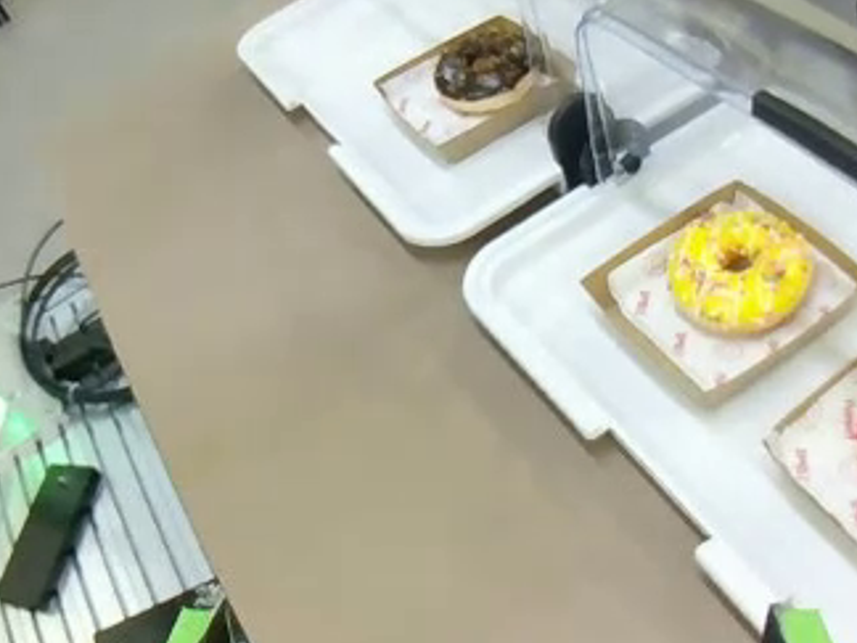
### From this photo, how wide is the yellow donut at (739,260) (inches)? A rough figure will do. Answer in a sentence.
The yellow donut at (739,260) has a width of 4 in.

